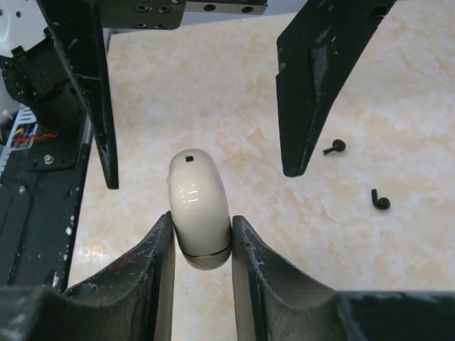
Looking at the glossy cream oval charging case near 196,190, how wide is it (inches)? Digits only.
0.8
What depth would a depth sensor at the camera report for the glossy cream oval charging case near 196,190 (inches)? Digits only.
5.0
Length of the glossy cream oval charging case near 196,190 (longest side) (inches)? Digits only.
1.9
